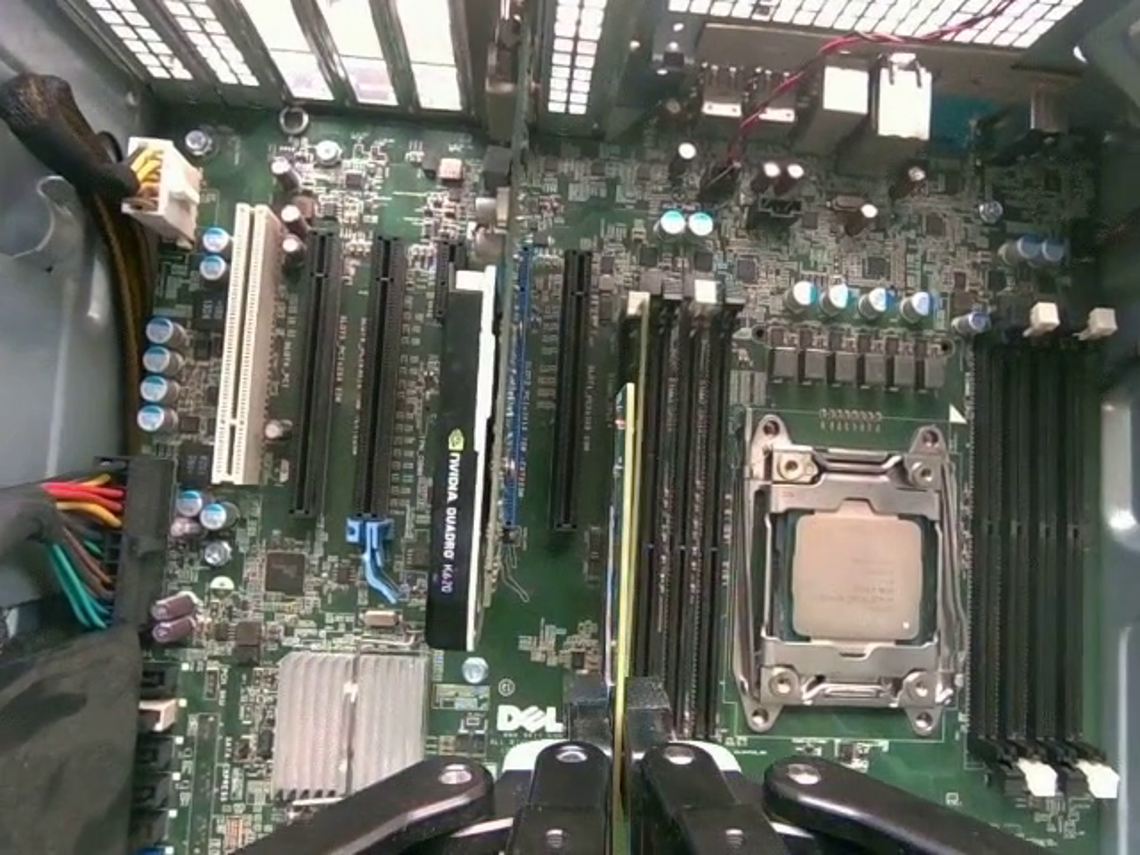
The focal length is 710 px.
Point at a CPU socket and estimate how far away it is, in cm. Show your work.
Location: (848, 588)
Edge pixels: (846, 706), (852, 449)
Span in the image = sqrt((852 - 846)^2 + (706 - 449)^2) = 257 px
Real span: about 8.3 cm
Depth = focal length * real span / span in the image = 710 * 8.3 / 257 = 22.9 cm
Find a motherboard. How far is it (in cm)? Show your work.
Location: (398, 613)
Edge pixels: (180, 483), (1034, 483)
Span in the image = 1034 - 180 = 854 px
Real span: about 28.1 cm
Depth = focal length * real span / span in the image = 710 * 28.1 / 854 = 23.4 cm
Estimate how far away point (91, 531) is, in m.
0.19
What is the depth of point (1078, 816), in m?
0.23
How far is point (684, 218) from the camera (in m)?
0.24
